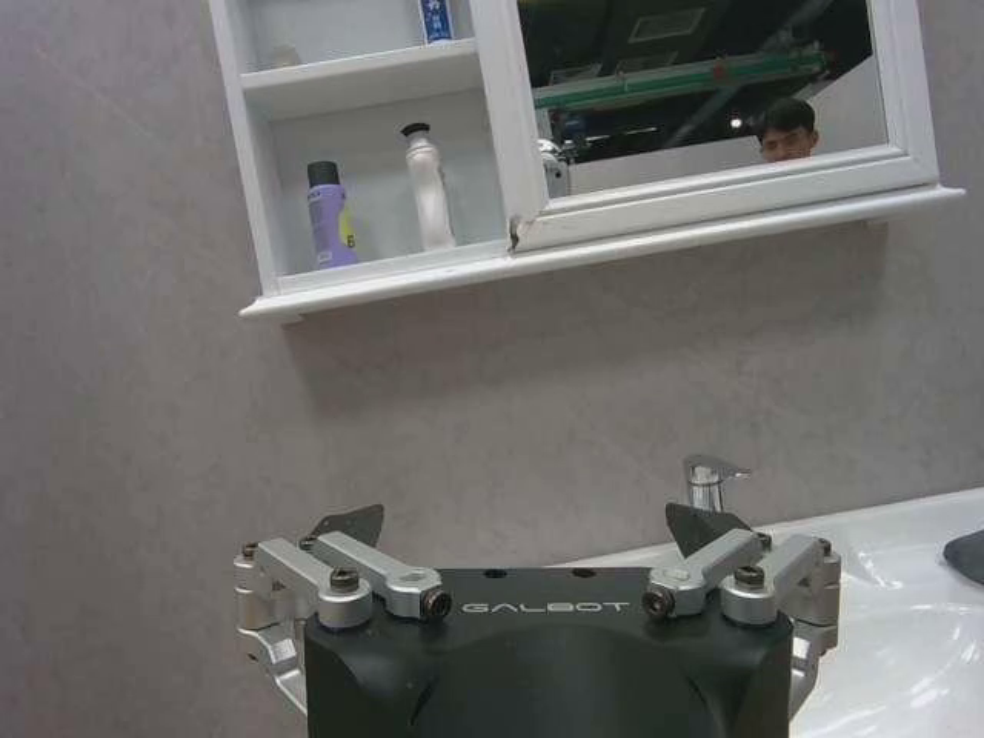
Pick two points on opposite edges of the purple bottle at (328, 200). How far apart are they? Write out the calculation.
True size ~ 11.5 cm
Edge pixels: (323, 162), (337, 266)
Size in the image = sqrt((337 - 323)**2 + (266 - 162)**2) = 105 px
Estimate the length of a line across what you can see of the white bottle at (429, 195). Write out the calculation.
True size ~ 14.4 cm
Edge pixels: (416, 123), (440, 248)
Size in the image = sqrt((440 - 416)**2 + (248 - 123)**2) = 127 px
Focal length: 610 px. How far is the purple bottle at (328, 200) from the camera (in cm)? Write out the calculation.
Depth = focal length * true size / size in the image = 610 * 11.5 / 105 = 66.8 cm
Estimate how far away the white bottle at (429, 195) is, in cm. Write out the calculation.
Depth = focal length * true size / size in the image = 610 * 14.4 / 127 = 69.2 cm
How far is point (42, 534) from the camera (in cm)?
76.4
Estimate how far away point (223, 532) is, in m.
0.768
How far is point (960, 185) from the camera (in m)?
0.769
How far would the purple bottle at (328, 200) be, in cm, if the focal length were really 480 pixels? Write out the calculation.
Depth = focal length * true size / size in the image = 480 * 11.5 / 105 = 52.6 cm
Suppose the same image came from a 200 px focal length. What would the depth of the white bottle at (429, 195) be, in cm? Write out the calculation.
Depth = focal length * true size / size in the image = 200 * 14.4 / 127 = 22.7 cm
